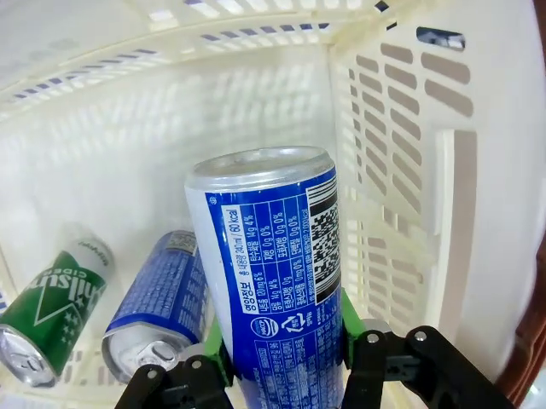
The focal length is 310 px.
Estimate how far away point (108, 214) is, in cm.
23.2
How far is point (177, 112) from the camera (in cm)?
21.3
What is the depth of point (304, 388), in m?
0.105
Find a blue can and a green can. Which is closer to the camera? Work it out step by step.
Blue can: at (275, 281), depth ≈ 9.0 cm
Green can: at (51, 302), depth ≈ 15.2 cm
Compare the depths: 9.0 < 15.2
Closer to the camera: blue can
